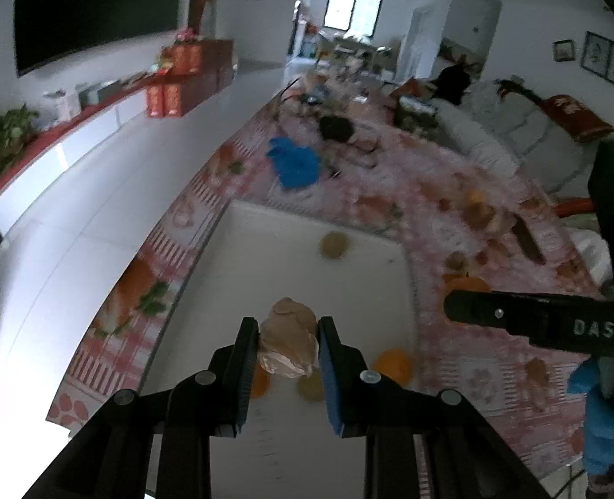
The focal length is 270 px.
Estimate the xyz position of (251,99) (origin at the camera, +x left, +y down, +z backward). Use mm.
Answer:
(502, -1441, -2294)

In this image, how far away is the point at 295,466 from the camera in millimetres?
154

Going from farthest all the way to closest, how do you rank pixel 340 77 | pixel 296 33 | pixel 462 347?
pixel 296 33, pixel 340 77, pixel 462 347

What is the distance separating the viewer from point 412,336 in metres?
0.224

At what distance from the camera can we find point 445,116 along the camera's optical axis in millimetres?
1914

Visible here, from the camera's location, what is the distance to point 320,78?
96.9 cm

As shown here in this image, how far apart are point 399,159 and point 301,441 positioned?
0.548 m

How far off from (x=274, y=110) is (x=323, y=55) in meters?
5.343

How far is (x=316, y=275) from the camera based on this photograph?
28.4 cm

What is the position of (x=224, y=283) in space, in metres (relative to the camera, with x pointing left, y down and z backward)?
(0.080, 0.032, -0.254)

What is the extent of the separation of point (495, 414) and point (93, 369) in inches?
15.31

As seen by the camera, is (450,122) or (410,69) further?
(410,69)

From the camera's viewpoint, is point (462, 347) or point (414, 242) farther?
point (414, 242)

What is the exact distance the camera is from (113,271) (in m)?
0.824

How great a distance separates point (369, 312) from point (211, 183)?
253 mm

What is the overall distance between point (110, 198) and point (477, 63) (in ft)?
16.401

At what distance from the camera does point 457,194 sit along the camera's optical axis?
0.511m

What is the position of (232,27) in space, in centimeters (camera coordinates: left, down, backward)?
(109.5, -355.9, -316.1)

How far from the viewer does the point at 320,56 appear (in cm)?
450.7

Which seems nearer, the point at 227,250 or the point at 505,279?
the point at 227,250

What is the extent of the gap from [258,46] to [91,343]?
473.6 centimetres

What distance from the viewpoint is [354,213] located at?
378mm

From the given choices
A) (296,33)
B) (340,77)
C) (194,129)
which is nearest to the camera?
(340,77)
